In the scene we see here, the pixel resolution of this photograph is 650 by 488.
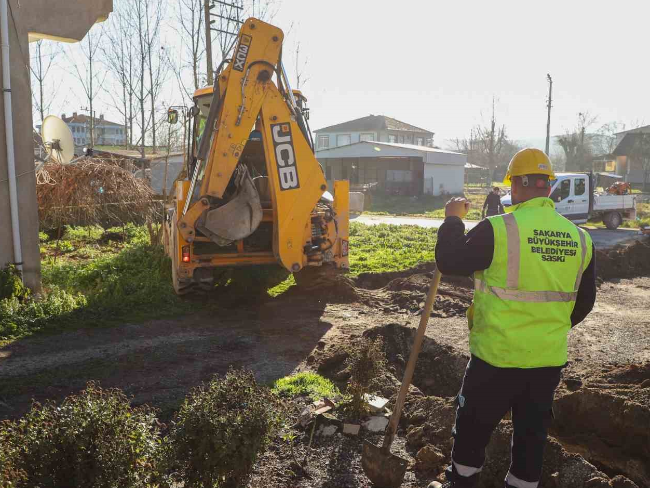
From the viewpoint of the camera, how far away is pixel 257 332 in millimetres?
7651

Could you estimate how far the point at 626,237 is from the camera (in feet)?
66.3

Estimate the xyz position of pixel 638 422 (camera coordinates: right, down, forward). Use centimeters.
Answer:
(239, 136, 436)

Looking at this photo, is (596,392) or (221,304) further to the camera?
(221,304)

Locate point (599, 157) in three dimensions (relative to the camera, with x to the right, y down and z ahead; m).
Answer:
(30.29, -9.55, 63.70)

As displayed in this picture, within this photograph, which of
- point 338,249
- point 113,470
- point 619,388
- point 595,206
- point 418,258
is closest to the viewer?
point 113,470

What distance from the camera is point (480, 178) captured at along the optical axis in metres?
62.7

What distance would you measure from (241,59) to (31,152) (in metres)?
3.40

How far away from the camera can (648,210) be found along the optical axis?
30458 mm

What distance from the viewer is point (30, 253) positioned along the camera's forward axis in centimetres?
849

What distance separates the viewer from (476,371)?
138 inches

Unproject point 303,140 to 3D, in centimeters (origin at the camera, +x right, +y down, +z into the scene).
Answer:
(-29, -144, 812)

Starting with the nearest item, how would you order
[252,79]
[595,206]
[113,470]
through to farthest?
[113,470], [252,79], [595,206]

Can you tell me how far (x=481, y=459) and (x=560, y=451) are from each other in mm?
689

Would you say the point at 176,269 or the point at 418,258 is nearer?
the point at 176,269

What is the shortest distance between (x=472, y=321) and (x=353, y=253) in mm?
10763

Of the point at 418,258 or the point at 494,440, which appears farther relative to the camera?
the point at 418,258

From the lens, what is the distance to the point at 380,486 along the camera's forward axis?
3870 millimetres

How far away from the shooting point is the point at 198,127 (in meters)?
9.08

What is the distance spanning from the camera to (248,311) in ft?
28.7

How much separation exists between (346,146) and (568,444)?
1524 inches

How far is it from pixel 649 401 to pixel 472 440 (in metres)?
2.01

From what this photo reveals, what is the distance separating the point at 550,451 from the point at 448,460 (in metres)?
0.70
